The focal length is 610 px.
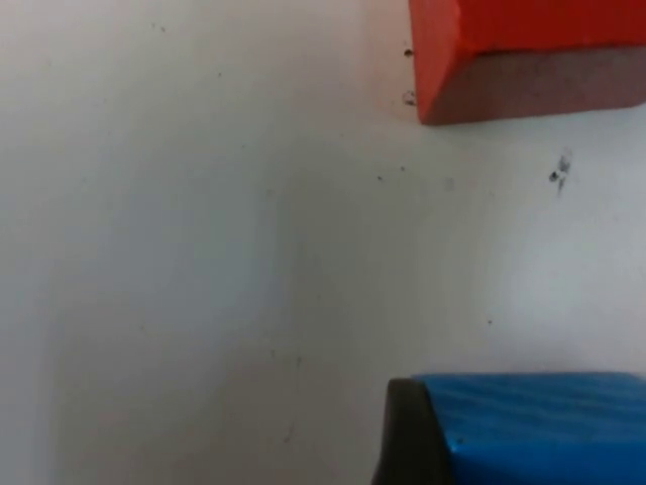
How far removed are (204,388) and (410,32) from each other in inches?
4.01

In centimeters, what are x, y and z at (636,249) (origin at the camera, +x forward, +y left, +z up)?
(15.1, -7.6, 0.3)

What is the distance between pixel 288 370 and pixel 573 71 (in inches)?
3.63

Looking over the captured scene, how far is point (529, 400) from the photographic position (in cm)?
12.0

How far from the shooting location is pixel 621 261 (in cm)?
15.0

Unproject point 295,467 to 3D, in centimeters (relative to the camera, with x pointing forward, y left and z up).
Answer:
(15.4, 0.7, -5.2)

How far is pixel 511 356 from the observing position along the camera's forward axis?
15.0cm

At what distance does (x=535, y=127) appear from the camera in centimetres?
15.2

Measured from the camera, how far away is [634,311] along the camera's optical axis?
0.149 metres

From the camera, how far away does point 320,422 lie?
153 mm

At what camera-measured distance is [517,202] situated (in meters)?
0.152

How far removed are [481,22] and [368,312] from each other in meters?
0.074

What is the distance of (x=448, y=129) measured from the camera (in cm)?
15.2

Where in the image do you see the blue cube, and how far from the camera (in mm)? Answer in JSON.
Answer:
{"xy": [535, 424], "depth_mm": 107}
